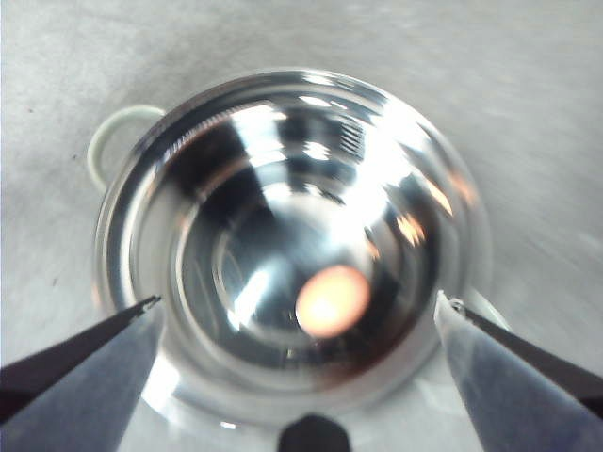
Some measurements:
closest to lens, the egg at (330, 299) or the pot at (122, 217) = The pot
